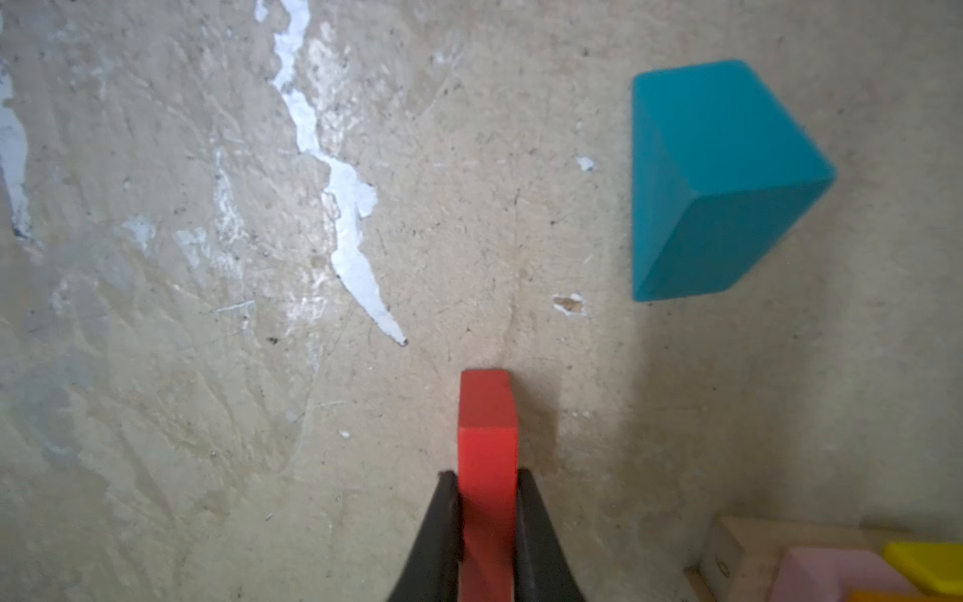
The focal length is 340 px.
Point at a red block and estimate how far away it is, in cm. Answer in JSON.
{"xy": [486, 406], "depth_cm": 8.8}
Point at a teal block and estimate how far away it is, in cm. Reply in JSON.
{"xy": [730, 172], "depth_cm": 7.3}
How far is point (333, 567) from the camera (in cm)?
12.8
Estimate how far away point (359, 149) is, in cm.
9.3
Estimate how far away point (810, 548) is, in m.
0.10
